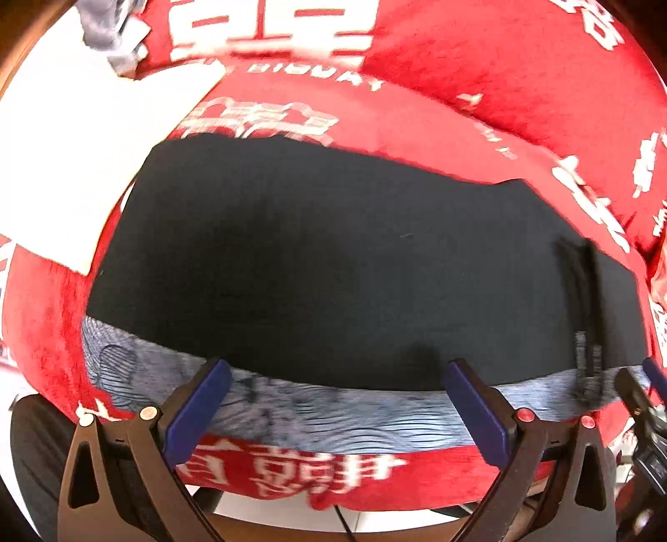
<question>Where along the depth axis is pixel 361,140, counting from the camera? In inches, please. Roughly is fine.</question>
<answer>approx. 9 in</answer>
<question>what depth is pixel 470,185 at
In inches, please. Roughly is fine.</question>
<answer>approx. 7 in</answer>
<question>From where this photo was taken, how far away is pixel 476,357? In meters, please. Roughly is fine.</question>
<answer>approx. 0.13 m</answer>
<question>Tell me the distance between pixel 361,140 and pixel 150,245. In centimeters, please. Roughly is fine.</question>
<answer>approx. 22 cm</answer>
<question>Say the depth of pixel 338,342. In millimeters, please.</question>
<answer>approx. 121 mm</answer>
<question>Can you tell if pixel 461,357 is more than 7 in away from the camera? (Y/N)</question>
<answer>N</answer>
